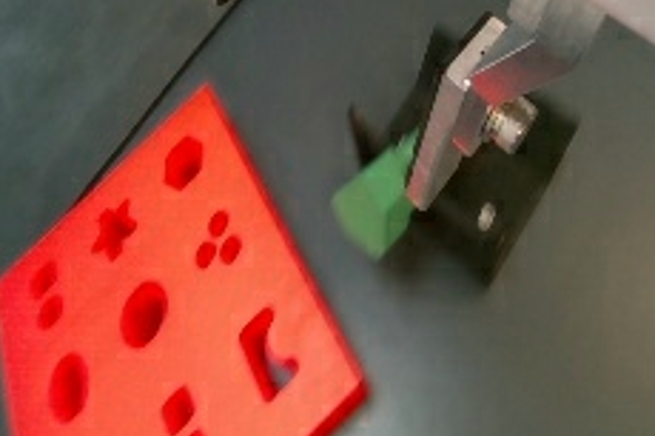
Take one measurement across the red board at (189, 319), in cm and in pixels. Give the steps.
True size ≈ 24.1 cm
Edges: (8, 414), (301, 261)
Size in the image = √((301 − 8)² + (414 − 261)²) = 331 px
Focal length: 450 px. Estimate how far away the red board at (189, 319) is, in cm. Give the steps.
Distance = focal length × true size ÷ size in the image = 450 × 24.1 ÷ 331 = 32.8 cm
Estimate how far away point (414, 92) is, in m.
0.386
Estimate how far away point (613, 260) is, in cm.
30.6
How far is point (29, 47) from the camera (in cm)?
42.2
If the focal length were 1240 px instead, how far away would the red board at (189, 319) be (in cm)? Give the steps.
Distance = focal length × true size ÷ size in the image = 1240 × 24.1 ÷ 331 = 90.3 cm
